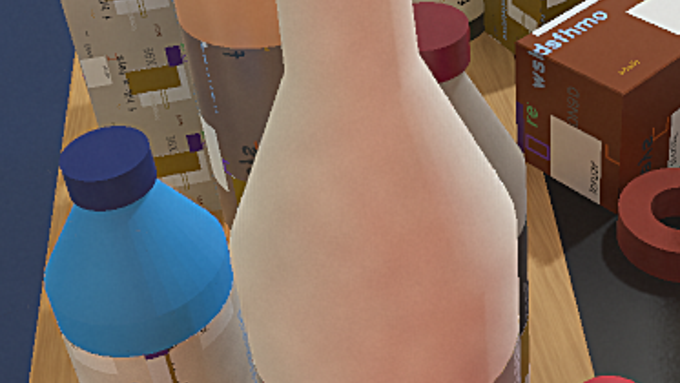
When the bottle at (155,331) and the spot at (544,90) are compared by camera distance, the farther is the spot at (544,90).
Looking through the camera, the spot at (442,70) is about 33.9 cm away.
The camera is separated from the spot at (270,92) by 44.5 cm.
Relative to the camera, the spot at (330,274) sits at a depth of 25.8 cm.
